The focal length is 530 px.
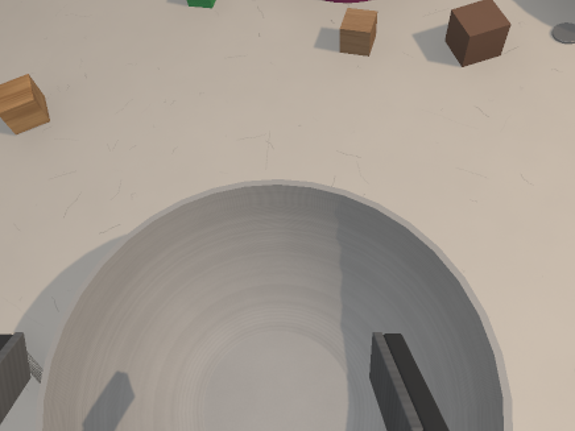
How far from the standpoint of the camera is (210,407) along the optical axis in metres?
0.27

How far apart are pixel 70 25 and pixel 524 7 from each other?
345mm

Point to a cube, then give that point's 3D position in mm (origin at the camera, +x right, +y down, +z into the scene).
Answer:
(21, 104), at (-183, -76, 354)

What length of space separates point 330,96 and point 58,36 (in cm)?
23.2

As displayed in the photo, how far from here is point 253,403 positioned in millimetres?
268

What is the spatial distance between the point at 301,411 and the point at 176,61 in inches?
10.41

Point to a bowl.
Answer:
(261, 368)

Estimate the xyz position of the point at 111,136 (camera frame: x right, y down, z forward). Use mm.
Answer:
(-123, -55, 365)

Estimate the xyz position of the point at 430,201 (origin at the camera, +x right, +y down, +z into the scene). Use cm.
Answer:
(8.3, -0.9, 31.8)

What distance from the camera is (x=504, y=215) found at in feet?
1.01

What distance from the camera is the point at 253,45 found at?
393 millimetres

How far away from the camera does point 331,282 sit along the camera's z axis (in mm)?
278

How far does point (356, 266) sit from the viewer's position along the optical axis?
0.27 metres

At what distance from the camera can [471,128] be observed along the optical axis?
1.113ft

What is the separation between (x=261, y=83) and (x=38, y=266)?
192 millimetres

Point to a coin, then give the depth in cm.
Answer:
(567, 33), 36.6 cm

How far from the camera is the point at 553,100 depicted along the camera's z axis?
1.127ft

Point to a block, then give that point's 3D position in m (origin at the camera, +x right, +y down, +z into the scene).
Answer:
(358, 32), at (0.047, -0.123, 0.360)
